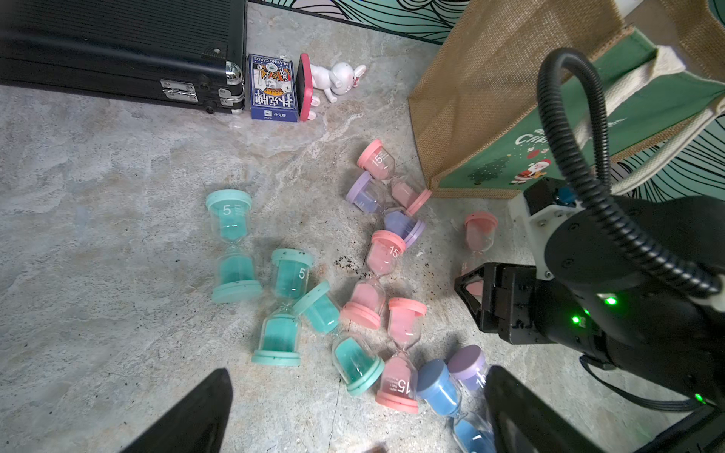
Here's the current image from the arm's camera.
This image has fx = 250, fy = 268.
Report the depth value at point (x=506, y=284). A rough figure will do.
24 cm.

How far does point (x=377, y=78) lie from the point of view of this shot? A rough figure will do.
44 cm.

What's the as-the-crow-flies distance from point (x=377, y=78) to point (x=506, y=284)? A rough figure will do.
37 cm.

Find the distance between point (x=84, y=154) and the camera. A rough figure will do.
26 cm.

